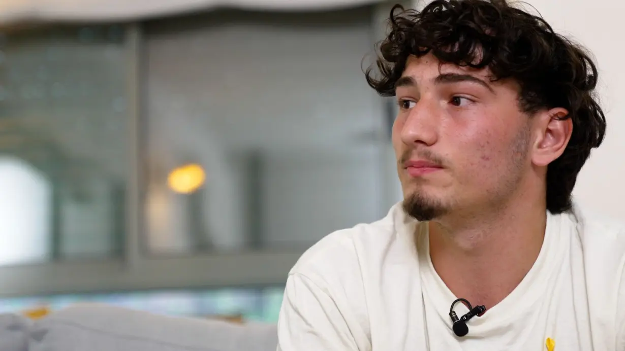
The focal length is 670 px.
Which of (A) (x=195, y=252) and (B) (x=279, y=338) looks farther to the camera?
(A) (x=195, y=252)

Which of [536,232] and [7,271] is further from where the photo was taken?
[7,271]

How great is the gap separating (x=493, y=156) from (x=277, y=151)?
1.50 metres

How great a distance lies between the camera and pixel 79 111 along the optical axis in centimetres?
282

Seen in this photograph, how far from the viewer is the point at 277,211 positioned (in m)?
2.76

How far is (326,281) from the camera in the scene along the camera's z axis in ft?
4.34

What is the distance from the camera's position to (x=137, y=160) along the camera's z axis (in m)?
2.69

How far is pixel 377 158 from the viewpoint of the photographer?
2.69 metres

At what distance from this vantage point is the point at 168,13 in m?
2.59

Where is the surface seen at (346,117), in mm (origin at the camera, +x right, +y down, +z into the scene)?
(137, -236, 2703)

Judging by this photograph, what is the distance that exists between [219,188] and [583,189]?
1404mm

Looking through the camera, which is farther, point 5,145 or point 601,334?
point 5,145

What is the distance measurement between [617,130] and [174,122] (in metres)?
1.68

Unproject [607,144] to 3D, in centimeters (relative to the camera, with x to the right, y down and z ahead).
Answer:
(90, -9, 203)

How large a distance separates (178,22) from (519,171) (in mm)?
1838

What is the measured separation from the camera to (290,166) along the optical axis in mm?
2742

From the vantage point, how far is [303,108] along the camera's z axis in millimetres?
2721

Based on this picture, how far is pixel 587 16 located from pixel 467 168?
3.51 ft

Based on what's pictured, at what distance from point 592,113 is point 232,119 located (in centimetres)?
156

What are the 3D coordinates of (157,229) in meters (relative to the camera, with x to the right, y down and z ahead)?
(-0.64, 0.22, 2.75)

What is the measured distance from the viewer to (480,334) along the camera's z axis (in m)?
1.27
